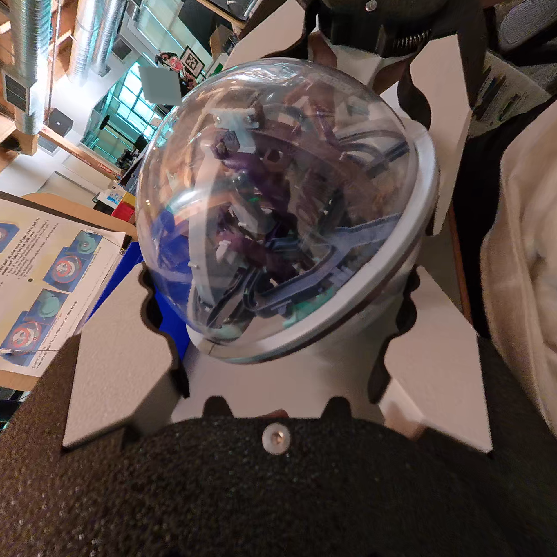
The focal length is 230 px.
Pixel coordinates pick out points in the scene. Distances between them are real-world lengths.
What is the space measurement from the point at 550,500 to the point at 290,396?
15.1 centimetres

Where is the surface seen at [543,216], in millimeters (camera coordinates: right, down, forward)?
(165, -38, 146)

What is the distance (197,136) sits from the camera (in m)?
0.10

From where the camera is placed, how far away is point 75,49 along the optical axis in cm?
498.5

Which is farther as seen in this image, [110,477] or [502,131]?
[502,131]

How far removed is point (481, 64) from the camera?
0.12 m

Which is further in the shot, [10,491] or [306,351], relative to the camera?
[306,351]

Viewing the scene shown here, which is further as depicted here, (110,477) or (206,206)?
(206,206)

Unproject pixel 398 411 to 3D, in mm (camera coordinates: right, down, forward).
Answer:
(33, 36, 64)

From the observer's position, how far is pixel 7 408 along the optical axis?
605mm

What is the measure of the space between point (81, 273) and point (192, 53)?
4.65m

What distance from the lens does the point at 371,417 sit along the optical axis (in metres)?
0.14

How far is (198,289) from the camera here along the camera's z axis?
0.10 meters

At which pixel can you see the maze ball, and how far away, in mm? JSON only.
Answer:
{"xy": [280, 211], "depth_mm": 88}

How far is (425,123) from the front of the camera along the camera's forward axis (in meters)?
0.13

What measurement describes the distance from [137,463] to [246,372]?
7.39 inches

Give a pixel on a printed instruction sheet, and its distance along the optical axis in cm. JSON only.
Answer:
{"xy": [51, 277], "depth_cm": 43.1}

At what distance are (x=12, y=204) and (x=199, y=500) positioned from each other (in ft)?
2.20

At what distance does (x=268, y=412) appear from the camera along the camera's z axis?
188mm
